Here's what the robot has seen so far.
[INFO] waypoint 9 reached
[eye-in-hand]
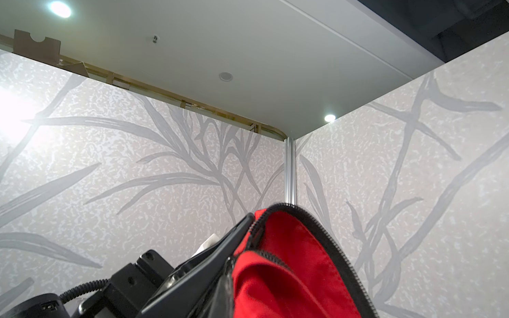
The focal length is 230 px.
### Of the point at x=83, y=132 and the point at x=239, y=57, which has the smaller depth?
Pretty sure it's the point at x=83, y=132.

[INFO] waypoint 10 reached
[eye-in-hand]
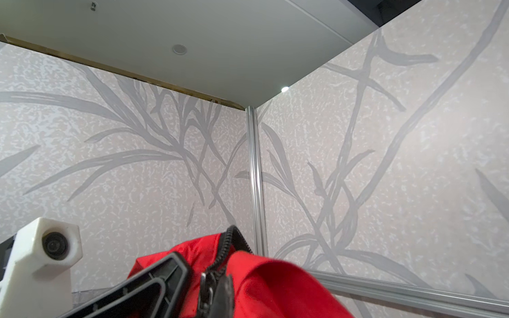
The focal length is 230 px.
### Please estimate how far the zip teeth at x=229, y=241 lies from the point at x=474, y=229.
approx 51.1cm

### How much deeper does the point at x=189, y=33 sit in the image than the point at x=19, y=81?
The point at x=189, y=33 is 145.3cm farther back.

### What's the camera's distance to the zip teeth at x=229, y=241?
12.5cm.

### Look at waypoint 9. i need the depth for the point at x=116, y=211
The depth is 58.2cm.

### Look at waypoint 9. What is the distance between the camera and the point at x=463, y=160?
About 50.3cm.

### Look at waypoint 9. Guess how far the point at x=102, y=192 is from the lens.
Depth: 57.5cm.

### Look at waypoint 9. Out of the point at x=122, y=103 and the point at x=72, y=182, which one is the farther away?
The point at x=122, y=103 is the farther one.

